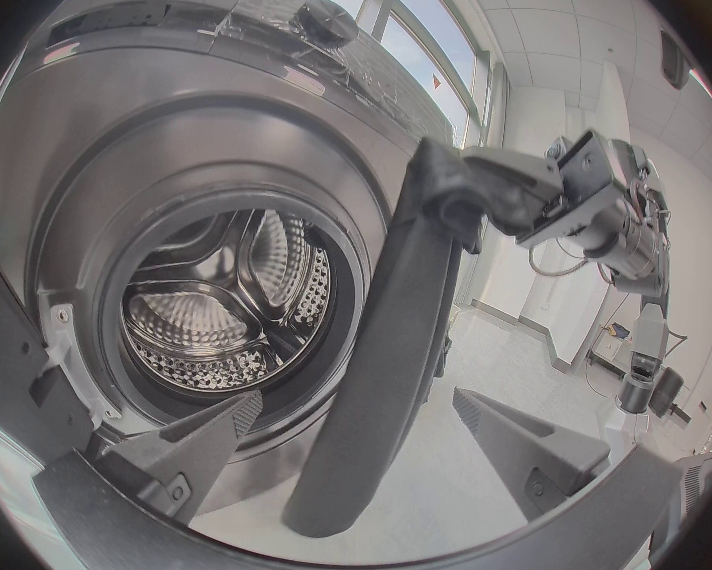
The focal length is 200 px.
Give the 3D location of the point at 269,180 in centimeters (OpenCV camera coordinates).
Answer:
(-7.4, -9.0, 15.6)

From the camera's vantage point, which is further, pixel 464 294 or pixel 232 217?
pixel 464 294

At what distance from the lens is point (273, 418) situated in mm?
266

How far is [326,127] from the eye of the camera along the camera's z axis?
0.161m

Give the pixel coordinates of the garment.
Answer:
(384,367)

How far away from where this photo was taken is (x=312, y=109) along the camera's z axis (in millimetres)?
143

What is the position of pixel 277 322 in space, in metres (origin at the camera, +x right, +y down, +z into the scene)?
(-0.229, 0.108, 0.562)

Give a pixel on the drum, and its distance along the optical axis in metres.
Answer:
(229, 304), 0.446 metres

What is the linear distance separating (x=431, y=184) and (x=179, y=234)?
0.439m

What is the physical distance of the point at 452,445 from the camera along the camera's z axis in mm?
560

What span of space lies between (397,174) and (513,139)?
8.532 ft

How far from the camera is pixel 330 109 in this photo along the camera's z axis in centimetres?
15.2

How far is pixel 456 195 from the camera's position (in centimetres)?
9.4

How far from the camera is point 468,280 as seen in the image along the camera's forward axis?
2.182 metres

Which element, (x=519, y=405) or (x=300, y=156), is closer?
(x=300, y=156)

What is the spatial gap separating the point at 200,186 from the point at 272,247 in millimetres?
390

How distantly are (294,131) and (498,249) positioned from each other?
2.461 meters

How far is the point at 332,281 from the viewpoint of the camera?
1.123 ft

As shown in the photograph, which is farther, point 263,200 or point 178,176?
point 263,200
